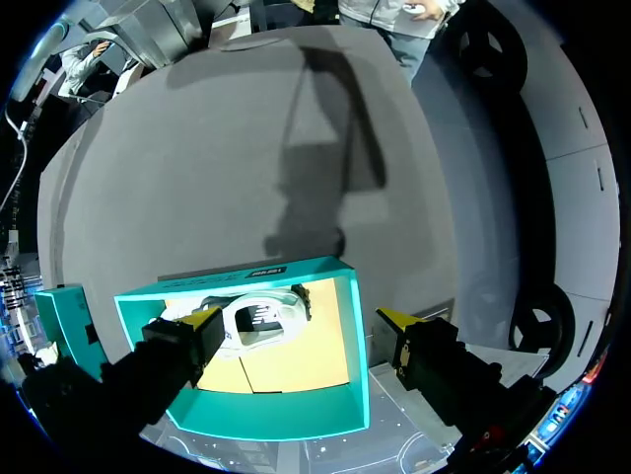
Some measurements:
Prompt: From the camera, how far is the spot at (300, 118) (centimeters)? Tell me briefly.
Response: Close to 36.4 centimetres.

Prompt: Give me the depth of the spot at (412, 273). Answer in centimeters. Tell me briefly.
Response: Around 37.5 centimetres.

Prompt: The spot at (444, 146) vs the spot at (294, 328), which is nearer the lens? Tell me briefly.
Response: The spot at (294, 328), it seems.

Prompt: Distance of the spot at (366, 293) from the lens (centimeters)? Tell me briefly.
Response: Estimated at 37.1 centimetres.

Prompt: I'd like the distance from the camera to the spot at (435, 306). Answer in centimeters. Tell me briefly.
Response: 37.8 centimetres.

